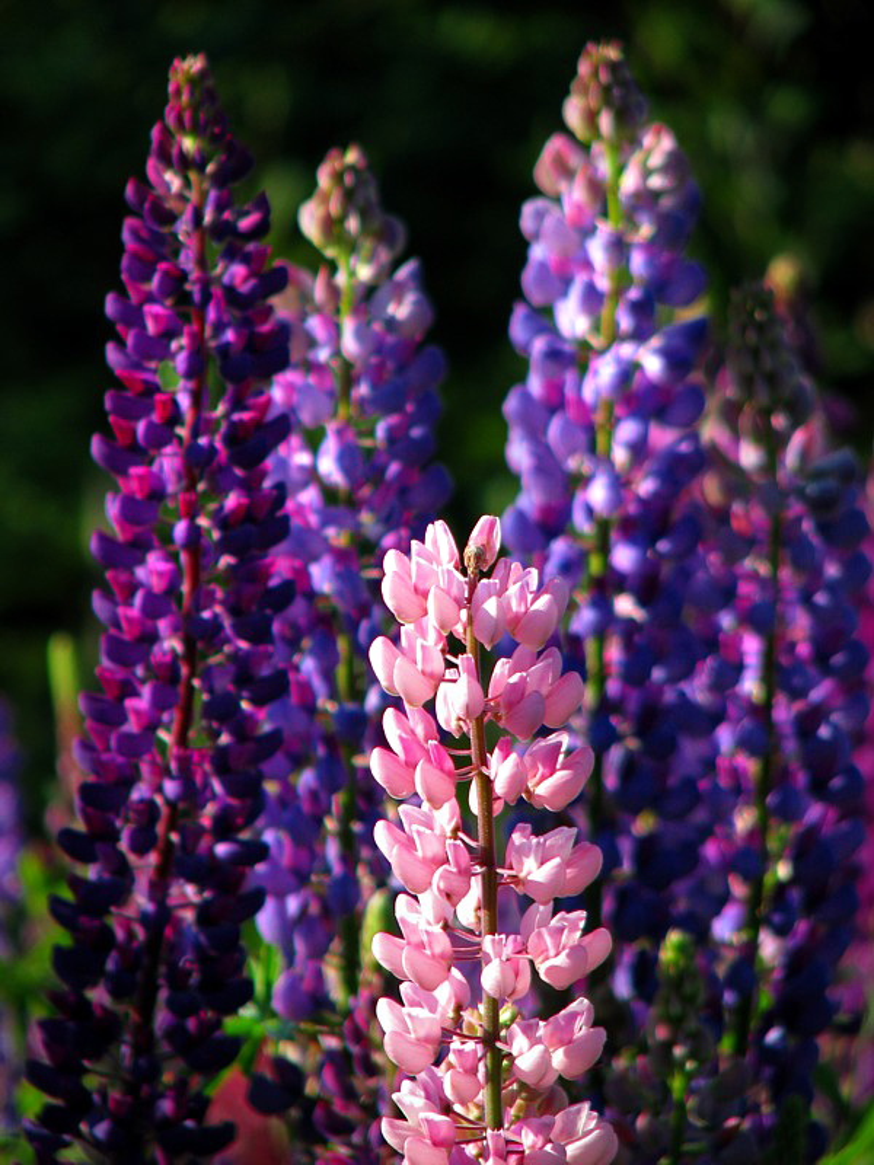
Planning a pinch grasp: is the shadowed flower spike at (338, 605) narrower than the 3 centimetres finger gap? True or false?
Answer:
False
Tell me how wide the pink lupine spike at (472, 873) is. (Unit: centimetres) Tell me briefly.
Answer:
It measures about 4.1 centimetres.
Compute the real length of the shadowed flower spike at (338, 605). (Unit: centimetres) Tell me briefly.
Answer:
My estimate is 25.6 centimetres.
